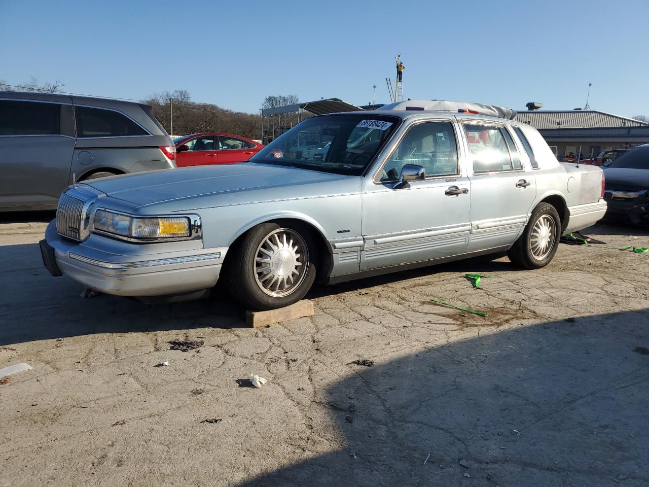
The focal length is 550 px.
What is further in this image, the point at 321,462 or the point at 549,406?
the point at 549,406

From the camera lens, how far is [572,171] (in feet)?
20.3

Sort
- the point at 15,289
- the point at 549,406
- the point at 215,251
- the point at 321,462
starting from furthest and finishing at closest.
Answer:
1. the point at 15,289
2. the point at 215,251
3. the point at 549,406
4. the point at 321,462

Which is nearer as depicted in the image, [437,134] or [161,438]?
[161,438]

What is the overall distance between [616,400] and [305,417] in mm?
1732

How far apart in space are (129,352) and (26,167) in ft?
16.8

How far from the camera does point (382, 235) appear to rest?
441 centimetres

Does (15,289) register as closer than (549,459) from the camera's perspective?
No

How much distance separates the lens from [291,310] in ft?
13.3

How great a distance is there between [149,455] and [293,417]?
70 centimetres

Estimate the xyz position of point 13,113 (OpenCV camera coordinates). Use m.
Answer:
(-4.24, -1.77, 7.46)

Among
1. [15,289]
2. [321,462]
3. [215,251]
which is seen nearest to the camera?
[321,462]

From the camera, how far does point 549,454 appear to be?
8.13 ft

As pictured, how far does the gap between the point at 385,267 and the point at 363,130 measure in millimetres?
1221

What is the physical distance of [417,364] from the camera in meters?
3.39

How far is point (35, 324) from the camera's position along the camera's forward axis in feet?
12.6

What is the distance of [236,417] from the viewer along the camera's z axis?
270 cm

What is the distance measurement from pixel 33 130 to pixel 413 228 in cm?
576

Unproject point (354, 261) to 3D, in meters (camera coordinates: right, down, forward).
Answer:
(0.24, 0.14, 4.30)

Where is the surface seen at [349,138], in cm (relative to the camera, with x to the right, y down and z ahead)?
(22, -92, 479)

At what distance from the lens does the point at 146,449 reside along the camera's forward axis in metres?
2.40

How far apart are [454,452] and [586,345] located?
1.83 m

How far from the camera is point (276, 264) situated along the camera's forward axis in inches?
155
